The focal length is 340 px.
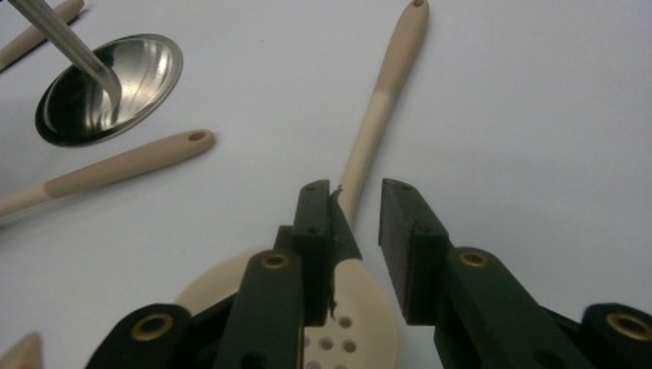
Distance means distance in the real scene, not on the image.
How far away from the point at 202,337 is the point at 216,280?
0.115 m

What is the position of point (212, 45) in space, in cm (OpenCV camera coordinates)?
(-11.0, -13.7, 32.7)

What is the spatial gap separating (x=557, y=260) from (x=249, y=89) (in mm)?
247

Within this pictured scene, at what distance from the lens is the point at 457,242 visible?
0.605ft

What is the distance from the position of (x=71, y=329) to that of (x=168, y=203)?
9.4cm

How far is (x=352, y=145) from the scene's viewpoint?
0.236 metres

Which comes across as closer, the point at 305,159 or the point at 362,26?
the point at 305,159

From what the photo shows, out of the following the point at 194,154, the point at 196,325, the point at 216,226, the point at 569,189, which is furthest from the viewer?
the point at 194,154

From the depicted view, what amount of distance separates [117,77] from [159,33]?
7.3 centimetres

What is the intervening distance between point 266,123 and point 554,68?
214mm

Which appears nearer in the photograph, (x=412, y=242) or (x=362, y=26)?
(x=412, y=242)

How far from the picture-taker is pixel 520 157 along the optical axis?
0.205 metres

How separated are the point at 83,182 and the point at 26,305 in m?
0.088

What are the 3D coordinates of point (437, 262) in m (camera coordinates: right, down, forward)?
(0.025, 0.017, 0.074)

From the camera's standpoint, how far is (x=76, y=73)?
0.327m

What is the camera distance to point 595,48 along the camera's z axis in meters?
0.239

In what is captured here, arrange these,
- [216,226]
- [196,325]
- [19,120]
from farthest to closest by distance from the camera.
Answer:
1. [19,120]
2. [216,226]
3. [196,325]

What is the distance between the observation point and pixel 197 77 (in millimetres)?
305

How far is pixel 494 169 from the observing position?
0.670ft

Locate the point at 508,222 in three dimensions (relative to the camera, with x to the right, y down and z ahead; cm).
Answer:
(10.1, 2.1, 18.4)

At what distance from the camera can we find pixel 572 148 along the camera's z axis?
20.1 cm

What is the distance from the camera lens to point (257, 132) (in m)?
0.258

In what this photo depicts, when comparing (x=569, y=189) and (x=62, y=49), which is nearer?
(x=569, y=189)
